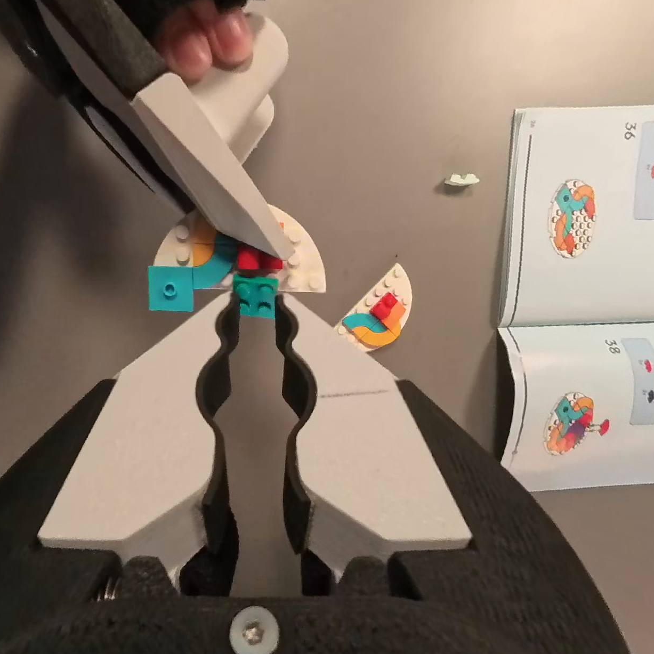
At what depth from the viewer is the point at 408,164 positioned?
26.3 centimetres

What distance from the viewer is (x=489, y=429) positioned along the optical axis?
0.305 m

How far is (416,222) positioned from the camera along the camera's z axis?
10.65 inches

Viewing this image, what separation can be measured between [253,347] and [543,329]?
0.596ft

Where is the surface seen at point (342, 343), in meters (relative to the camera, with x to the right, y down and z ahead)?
(0.003, 0.004, 0.111)

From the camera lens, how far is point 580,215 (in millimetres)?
284

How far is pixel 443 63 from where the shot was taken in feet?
0.845

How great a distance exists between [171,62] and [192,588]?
30.4 cm

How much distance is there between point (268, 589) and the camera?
0.971 feet

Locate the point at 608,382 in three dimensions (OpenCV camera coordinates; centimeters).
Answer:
(16.4, 3.4, 28.7)

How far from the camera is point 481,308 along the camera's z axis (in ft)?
0.947

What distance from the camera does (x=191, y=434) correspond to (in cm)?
7.8

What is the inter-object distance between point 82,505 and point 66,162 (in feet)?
0.753

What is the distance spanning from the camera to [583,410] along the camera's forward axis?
11.26 inches

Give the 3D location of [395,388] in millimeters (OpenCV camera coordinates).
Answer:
(14, 14, 97)

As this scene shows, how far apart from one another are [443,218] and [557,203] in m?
0.066
